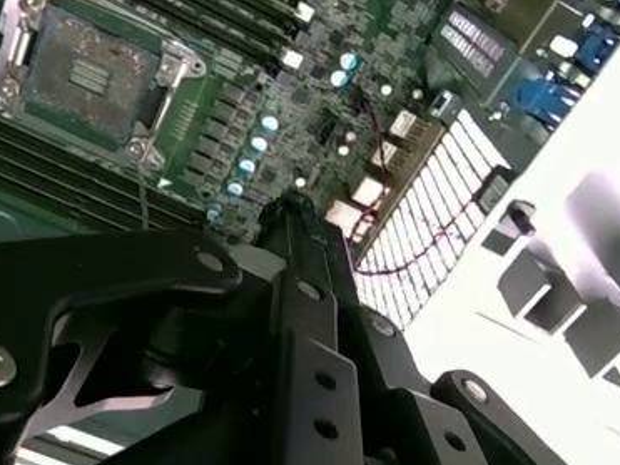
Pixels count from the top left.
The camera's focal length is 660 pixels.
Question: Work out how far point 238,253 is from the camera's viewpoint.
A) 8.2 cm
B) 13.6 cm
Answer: B) 13.6 cm

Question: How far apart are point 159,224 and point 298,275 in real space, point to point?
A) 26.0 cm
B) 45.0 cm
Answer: A) 26.0 cm

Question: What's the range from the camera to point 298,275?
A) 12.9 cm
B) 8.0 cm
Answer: A) 12.9 cm

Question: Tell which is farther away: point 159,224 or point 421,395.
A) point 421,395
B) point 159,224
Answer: B) point 159,224

